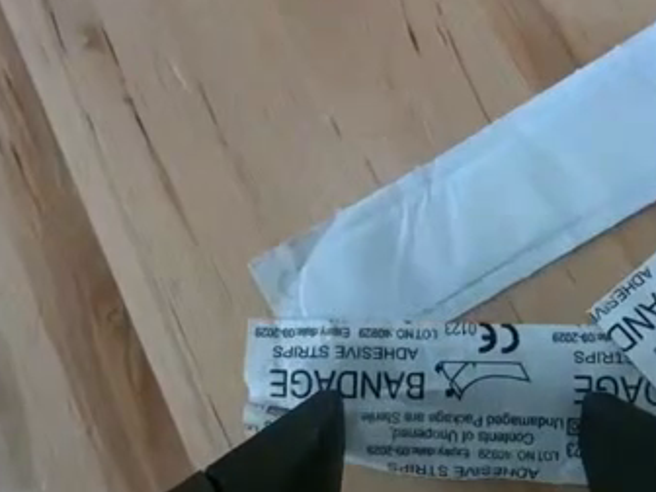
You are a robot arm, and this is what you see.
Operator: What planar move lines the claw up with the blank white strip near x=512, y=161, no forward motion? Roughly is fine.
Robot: Right: 0.01m, then up: 0.04m
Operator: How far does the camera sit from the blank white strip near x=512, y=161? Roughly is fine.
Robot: 0.12m
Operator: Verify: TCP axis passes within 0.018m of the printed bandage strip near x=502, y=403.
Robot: Yes
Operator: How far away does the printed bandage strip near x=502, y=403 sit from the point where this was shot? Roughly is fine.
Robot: 0.11m
